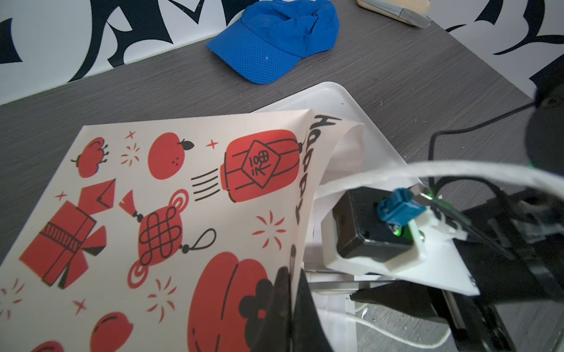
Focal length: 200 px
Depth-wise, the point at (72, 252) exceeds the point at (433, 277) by 5.5 cm.
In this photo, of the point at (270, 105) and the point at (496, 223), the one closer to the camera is the point at (496, 223).
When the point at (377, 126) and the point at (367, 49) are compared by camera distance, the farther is the point at (367, 49).
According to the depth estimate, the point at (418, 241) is 10.6 cm from the camera.
